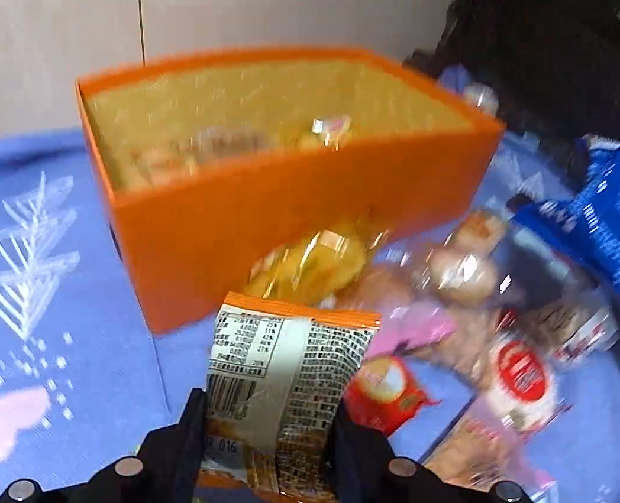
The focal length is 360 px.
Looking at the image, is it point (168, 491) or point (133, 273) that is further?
point (133, 273)

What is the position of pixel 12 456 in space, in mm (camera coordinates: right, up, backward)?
(-182, -120, -140)

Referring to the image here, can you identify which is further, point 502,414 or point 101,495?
point 502,414

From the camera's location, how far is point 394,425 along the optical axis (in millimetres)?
185

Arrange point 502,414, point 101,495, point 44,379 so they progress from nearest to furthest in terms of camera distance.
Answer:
point 101,495, point 44,379, point 502,414

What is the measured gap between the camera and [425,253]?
235mm

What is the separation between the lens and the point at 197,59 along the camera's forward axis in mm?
315

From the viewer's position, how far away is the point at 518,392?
0.714ft

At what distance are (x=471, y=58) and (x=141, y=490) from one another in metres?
0.70

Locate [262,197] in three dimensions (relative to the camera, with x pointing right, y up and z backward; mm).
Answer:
(-25, 29, -191)

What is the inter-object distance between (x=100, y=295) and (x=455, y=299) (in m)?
0.26

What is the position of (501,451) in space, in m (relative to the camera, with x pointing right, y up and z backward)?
(0.122, -0.114, -0.175)

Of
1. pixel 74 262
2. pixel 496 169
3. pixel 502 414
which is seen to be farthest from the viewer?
pixel 496 169

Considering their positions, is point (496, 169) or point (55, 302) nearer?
point (55, 302)

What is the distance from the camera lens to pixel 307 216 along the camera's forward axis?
225mm

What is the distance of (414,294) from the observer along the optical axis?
0.22 metres

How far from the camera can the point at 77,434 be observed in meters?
0.16

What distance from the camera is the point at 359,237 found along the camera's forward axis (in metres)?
0.22

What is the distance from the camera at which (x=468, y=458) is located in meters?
0.17

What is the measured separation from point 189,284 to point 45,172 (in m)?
0.30

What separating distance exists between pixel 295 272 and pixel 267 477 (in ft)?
0.36

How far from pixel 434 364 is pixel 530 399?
0.08m

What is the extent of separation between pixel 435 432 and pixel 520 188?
40.6 centimetres
